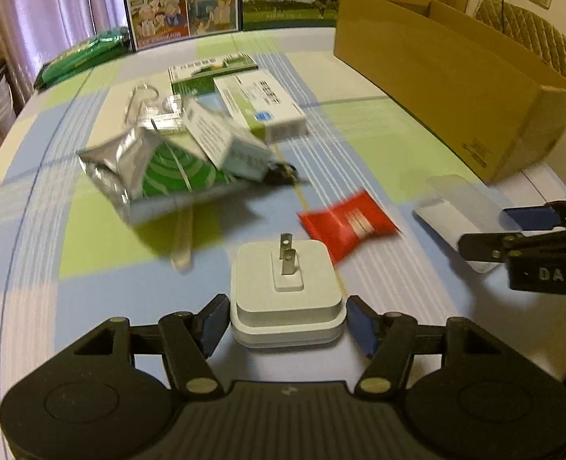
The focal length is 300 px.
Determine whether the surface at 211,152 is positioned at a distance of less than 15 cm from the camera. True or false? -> false
